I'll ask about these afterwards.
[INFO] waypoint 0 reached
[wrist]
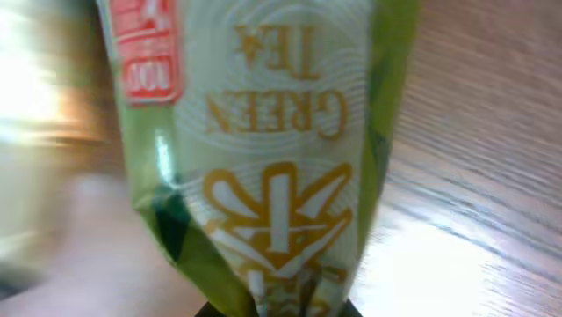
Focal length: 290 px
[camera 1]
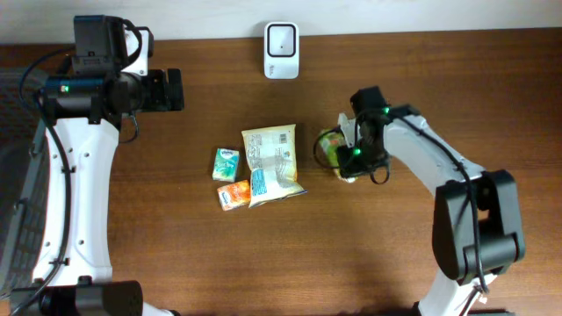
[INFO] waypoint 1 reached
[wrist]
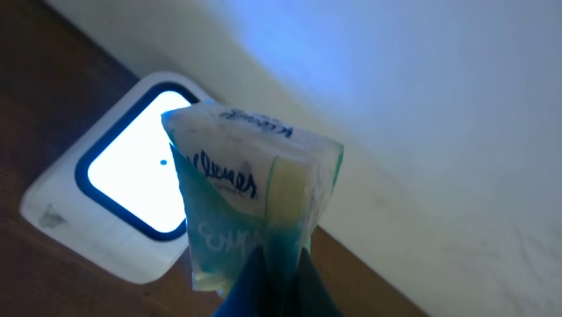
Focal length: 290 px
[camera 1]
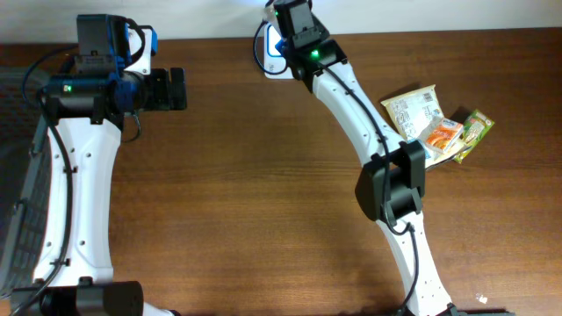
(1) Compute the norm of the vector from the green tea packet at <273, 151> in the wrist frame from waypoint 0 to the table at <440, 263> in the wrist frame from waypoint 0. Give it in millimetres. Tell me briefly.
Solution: ~105mm
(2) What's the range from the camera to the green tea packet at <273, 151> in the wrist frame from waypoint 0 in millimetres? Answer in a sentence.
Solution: The depth is 62mm.
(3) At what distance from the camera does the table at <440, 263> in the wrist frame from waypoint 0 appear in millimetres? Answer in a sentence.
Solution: It's 123mm away.
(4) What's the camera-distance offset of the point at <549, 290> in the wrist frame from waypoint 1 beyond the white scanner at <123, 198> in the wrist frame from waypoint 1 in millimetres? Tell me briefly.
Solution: 102mm.
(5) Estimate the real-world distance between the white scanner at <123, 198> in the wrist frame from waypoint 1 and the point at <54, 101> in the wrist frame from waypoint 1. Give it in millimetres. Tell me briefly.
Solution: Roughly 120mm in a straight line.
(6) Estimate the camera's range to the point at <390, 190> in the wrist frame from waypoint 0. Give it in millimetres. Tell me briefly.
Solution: 118mm, roughly.
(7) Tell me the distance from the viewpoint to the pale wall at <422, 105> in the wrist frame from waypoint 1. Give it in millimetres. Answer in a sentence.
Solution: I'd estimate 182mm.
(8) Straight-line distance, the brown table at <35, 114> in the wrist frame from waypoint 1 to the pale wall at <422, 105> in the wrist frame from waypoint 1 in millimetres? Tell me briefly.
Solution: Looks like 279mm.
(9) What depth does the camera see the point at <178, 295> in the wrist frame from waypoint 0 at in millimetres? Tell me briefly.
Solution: 169mm from the camera.
